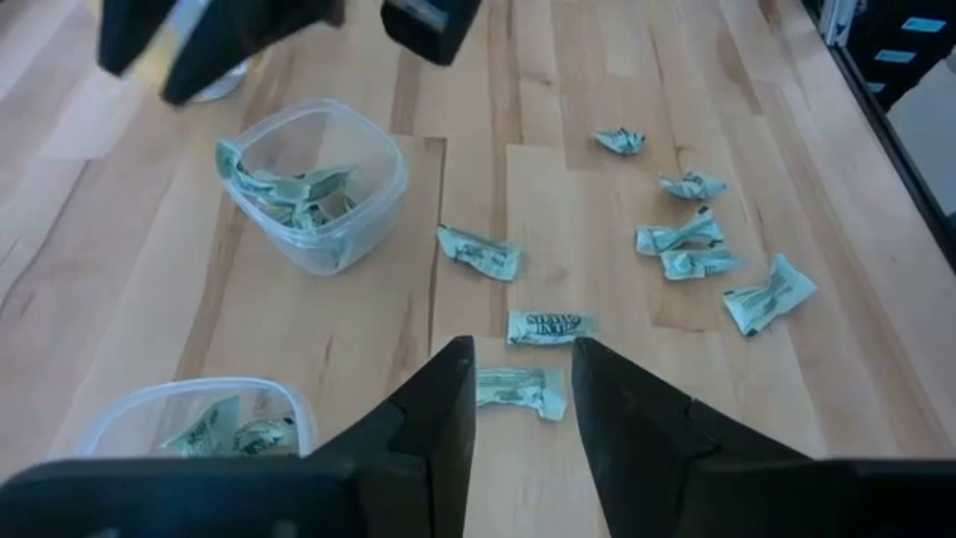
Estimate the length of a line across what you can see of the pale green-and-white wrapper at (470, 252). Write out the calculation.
Actual size ≈ 4.9 cm
Endpoints: (441, 245), (519, 264)
Apparent size = √((519 - 441)² + (264 - 245)²) = 80 px
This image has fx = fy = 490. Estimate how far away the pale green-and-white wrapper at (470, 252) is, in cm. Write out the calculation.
Depth = focal length · actual size / apparent size = 490 · 4.9 / 80 = 30.0 cm
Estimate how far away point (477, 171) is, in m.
0.339
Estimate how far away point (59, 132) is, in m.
0.319
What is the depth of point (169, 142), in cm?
32.4
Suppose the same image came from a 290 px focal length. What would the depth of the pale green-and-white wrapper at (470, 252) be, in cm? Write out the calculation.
Depth = focal length · actual size / apparent size = 290 · 4.9 / 80 = 17.8 cm
